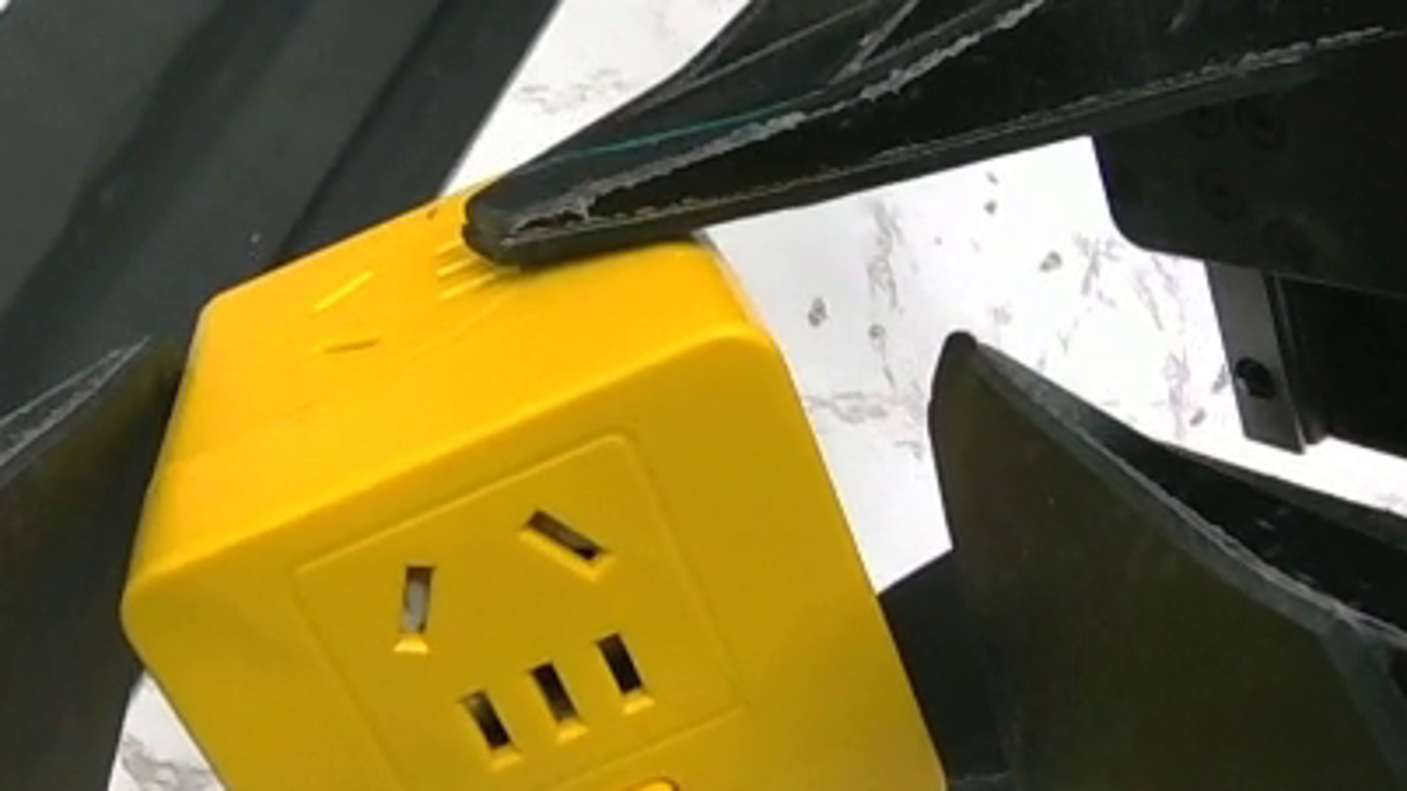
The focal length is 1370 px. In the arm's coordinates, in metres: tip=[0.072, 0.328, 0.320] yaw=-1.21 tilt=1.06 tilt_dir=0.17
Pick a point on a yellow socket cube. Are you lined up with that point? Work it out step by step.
Yellow socket cube: pixel (509, 687)
Going straight down, the gripper lands at: (553, 390)
Gap right in the image ≈ -0.012 m
Gap up in the image ≈ -0.025 m
Image right, in the arm's axes = (cos(yaw), sin(yaw)) = (cos(-1.21), sin(-1.21)) = (0.353, -0.936)
Image up, in the arm's axes = (-sin(yaw), cos(yaw)) = (0.936, 0.353)
Move = gap right × image right + gap up × image up = -0.012 × (0.353, -0.936) + (-0.025) × (0.936, 0.353) = (-0.028, 0.002) m
Target = tip + move = (0.072, 0.328) + (-0.028, 0.002) = (0.044, 0.330) m
Length of the move = √((-0.028)² + 0.002²) = 0.028 m
Lined up (within 0.02 m)? 0.028 ≥ 0.02, so no
